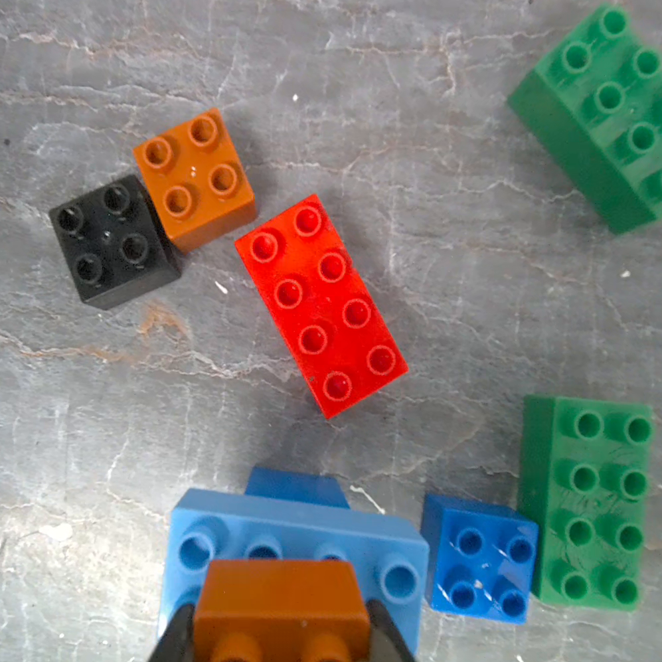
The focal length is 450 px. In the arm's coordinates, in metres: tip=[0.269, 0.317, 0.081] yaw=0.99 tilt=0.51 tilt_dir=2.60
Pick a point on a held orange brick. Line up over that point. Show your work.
Held orange brick: pixel (279, 593)
Spot straight below the gripper: (282, 623)
Error right in the picture: about -0.001 m
Error up in the picture: about 0.010 m
Picture right, in the arm's axes = (cos(yaw), sin(yaw)) = (cos(0.99), sin(0.99)) = (0.549, 0.836)
Picture up, in the arm's axes = (-sin(yaw), cos(yaw)) = (-0.836, 0.549)
Move = error right * picture right + error up * picture up = -0.001 * (0.549, 0.836) + 0.010 * (-0.836, 0.549) = (-0.009, 0.005) m
Goal = tip + move = (0.269, 0.317) + (-0.009, 0.005) = (0.260, 0.322) m
Distance to move = sqrt((-0.009)^2 + 0.005^2) = 0.010 m
Lined up to begin with (within 0.02 m)? 0.010 < 0.02, so yes
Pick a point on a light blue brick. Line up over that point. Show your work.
Light blue brick: pixel (401, 558)
Spot straight below the gripper: (282, 623)
Error right in the picture: about 0.028 m
Error up in the picture: about 0.009 m
Picture right, in the arm's axes = (cos(yaw), sin(yaw)) = (cos(0.99), sin(0.99)) = (0.549, 0.836)
Picture up, in the arm's axes = (-sin(yaw), cos(yaw)) = (-0.836, 0.549)
Move = error right * picture right + error up * picture up = 0.028 * (0.549, 0.836) + 0.009 * (-0.836, 0.549) = (0.008, 0.028) m
Goal = tip + move = (0.269, 0.317) + (0.008, 0.028) = (0.277, 0.345) m
Distance to move = sqrt(0.008^2 + 0.028^2) = 0.029 m
Lined up to begin with (within 0.02 m)? 0.029 >= 0.02, so no
